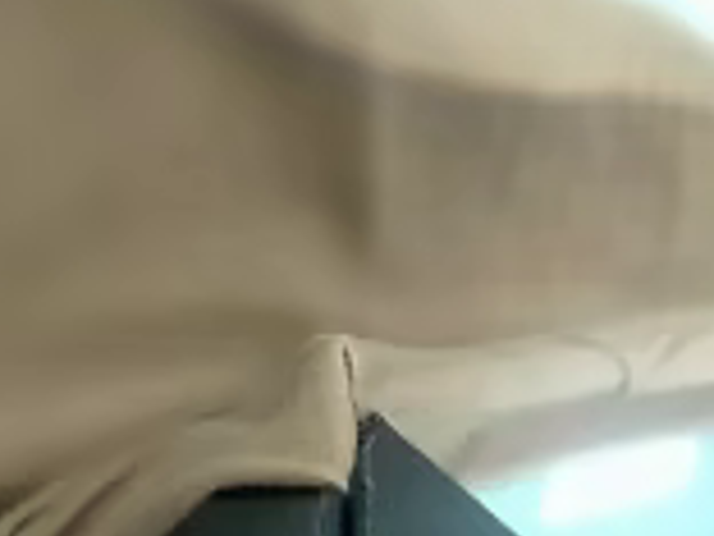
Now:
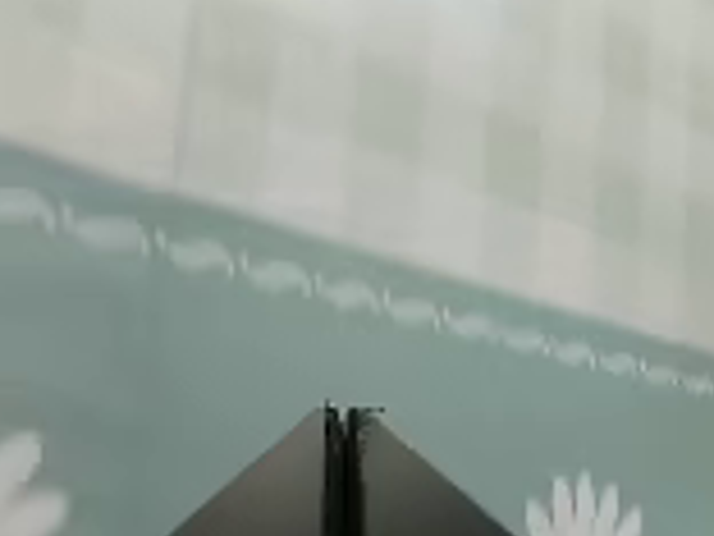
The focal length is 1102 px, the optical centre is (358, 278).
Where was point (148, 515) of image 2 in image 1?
out of view
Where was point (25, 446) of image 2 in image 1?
out of view
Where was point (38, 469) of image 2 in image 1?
out of view
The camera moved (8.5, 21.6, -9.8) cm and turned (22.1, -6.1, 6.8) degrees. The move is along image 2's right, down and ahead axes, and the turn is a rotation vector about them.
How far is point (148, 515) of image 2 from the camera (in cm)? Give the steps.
Same point in image 1: out of view, so can't triangulate
Depth by eye ≈ 35.8 cm
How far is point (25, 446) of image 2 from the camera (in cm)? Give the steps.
Same point in image 1: out of view, so can't triangulate
Depth by eye ≈ 33.3 cm
